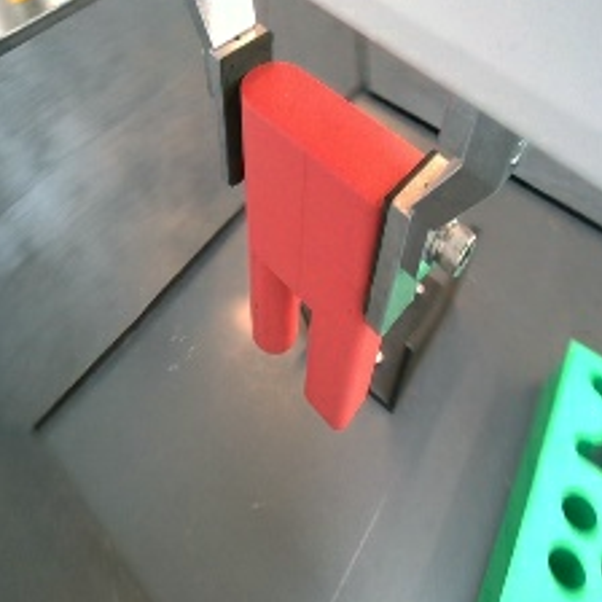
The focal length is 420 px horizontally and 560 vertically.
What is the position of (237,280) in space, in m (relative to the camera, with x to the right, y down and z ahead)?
(-0.065, -0.015, 0.428)

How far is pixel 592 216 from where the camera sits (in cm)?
47.1

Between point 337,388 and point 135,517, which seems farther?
point 135,517

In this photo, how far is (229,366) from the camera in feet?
1.251

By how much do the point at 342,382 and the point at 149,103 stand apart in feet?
1.104

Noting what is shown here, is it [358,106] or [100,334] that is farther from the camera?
[358,106]

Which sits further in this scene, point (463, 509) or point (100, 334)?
point (100, 334)

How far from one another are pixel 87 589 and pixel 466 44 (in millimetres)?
307

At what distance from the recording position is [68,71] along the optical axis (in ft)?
1.197

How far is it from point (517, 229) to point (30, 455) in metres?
0.498

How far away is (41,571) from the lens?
25.4 cm

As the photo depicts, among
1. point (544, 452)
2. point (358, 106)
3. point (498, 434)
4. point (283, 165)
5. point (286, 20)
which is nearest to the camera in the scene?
point (283, 165)

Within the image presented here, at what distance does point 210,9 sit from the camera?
0.129 meters

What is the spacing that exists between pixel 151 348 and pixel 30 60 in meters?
0.211

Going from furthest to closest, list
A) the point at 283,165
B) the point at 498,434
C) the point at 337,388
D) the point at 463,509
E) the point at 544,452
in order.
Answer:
1. the point at 498,434
2. the point at 463,509
3. the point at 544,452
4. the point at 337,388
5. the point at 283,165

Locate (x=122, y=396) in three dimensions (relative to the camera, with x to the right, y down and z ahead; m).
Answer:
(-0.158, 0.063, 0.364)

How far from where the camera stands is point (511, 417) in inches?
14.38

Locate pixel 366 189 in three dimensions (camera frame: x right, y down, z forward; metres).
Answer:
(0.018, -0.023, 0.116)

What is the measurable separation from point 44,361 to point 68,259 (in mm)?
69

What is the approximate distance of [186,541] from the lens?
31.0cm

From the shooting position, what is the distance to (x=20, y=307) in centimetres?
33.7

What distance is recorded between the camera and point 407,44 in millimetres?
78

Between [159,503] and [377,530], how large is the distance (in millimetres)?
169
